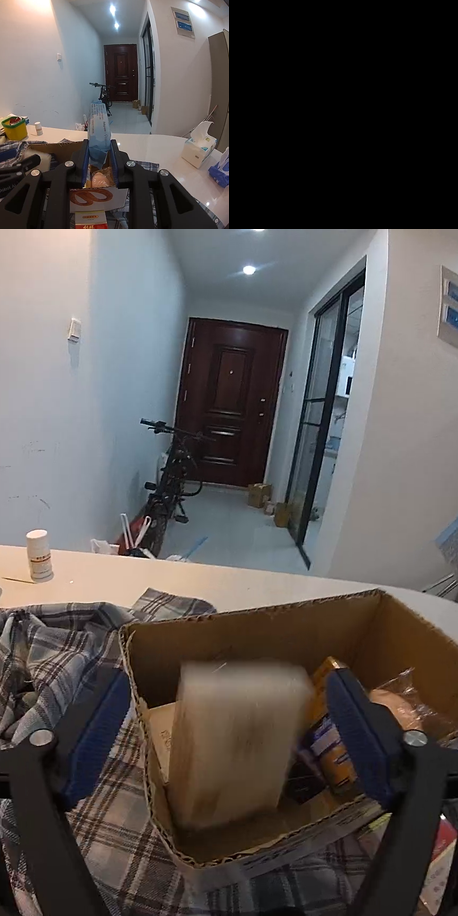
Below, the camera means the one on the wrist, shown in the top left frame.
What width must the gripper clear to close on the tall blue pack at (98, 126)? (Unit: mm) 24 millimetres
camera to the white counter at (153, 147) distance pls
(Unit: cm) 36.4 centimetres
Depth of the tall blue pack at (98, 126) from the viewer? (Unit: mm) 124 millimetres
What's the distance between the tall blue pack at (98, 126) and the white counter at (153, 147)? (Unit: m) 0.333 metres
